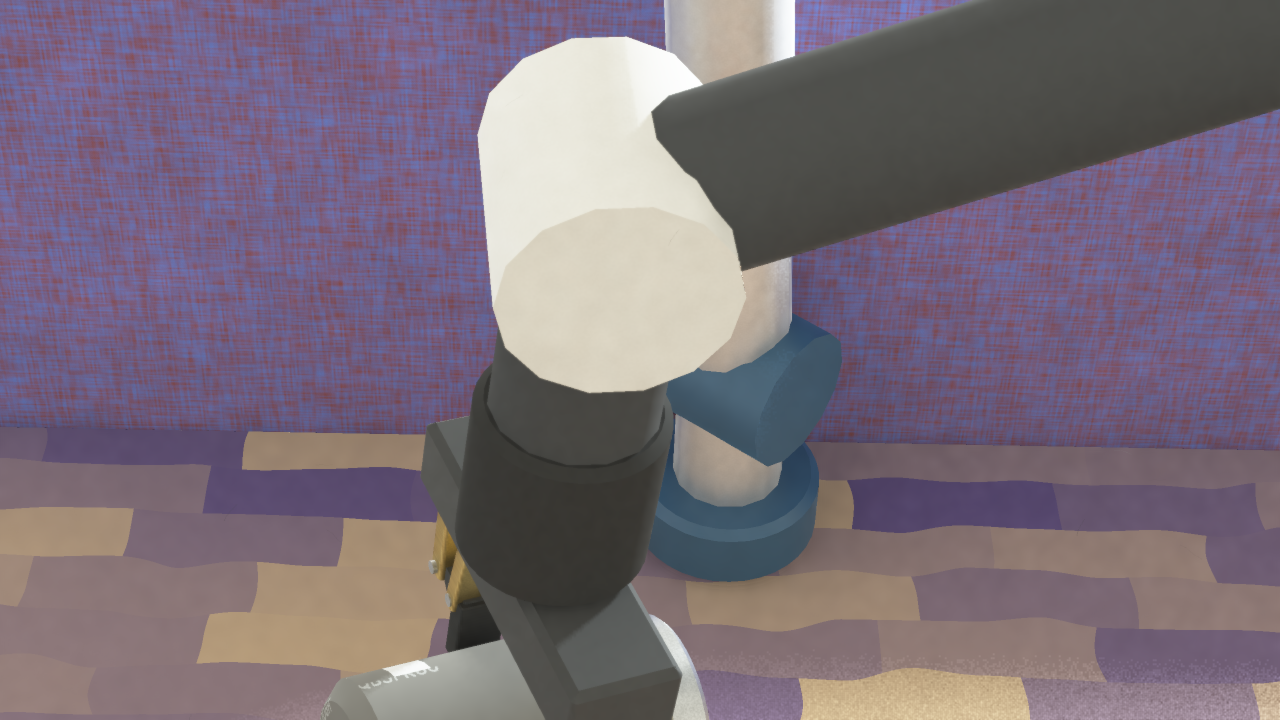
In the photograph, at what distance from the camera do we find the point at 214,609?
119.1 cm

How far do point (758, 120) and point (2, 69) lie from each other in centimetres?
54.9

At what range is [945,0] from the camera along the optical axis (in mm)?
1099

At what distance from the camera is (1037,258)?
47.20 inches

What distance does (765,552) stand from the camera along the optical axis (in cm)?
119.8

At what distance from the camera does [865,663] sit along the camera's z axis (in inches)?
46.39

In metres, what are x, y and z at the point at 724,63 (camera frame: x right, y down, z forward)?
(0.032, -0.113, 1.003)

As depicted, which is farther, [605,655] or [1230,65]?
[605,655]

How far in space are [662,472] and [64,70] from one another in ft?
1.565

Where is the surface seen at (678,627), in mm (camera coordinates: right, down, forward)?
(17, 121, 1191)

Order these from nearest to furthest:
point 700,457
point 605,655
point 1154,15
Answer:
point 1154,15 < point 605,655 < point 700,457

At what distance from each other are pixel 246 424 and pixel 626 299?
2.067 ft

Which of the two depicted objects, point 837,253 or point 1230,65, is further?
point 837,253

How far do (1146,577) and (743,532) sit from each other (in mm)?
192

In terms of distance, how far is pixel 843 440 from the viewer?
128.0 centimetres

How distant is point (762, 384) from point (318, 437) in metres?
0.254

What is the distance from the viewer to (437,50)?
1.117 meters

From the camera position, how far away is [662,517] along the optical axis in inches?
47.09

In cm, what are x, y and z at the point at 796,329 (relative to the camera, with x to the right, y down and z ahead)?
(6.8, -1.3, 114.1)

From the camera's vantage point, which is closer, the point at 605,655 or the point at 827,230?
the point at 827,230

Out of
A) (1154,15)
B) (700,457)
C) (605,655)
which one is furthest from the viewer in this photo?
(700,457)

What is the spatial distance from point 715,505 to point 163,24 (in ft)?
1.071

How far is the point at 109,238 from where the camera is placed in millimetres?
1190
